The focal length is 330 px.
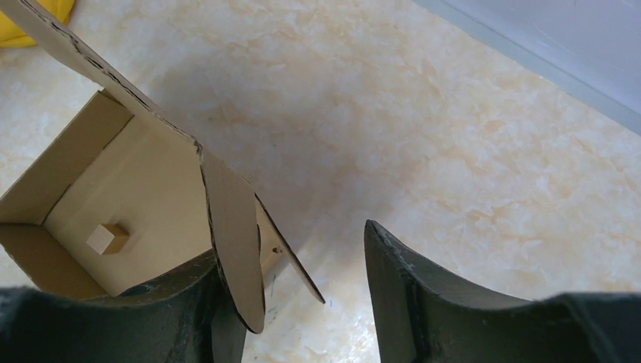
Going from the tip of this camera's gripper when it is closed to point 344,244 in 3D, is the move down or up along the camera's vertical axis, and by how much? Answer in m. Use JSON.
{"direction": "down", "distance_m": 0.047}

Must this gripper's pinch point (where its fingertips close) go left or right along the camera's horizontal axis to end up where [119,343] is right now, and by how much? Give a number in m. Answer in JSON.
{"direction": "left", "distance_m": 0.026}

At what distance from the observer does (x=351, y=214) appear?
14.35 inches

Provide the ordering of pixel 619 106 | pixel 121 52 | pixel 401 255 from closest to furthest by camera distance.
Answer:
pixel 401 255
pixel 619 106
pixel 121 52

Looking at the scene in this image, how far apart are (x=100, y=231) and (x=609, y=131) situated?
22.55 inches

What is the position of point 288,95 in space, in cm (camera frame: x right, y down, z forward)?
(-3.9, -10.5, 39.1)

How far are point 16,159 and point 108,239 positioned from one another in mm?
186

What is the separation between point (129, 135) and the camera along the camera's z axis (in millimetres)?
399

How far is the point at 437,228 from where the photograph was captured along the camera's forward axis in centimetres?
35.5

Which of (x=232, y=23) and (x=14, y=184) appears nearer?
(x=14, y=184)

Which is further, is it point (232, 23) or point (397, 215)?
point (232, 23)

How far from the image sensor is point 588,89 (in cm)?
36.2

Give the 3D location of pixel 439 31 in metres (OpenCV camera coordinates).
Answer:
(0.142, -0.182, 0.388)

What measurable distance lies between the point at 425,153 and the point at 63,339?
1.199 ft

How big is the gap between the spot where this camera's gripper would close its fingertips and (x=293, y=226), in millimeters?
222

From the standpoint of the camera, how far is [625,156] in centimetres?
35.0

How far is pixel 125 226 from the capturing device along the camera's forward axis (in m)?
0.383

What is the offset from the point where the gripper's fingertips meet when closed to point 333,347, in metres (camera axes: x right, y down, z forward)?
(0.018, 0.153, 0.196)

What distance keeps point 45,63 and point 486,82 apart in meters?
0.557

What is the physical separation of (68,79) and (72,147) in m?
0.122

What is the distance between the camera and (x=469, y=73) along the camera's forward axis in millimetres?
377

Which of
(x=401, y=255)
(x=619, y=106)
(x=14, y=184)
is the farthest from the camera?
(x=619, y=106)

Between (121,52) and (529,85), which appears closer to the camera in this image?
(529,85)

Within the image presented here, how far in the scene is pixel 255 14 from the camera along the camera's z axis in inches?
16.17

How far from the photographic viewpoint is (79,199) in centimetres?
39.3

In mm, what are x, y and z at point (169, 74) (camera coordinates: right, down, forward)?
(-190, -137, 408)

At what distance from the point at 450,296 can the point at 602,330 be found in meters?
0.039
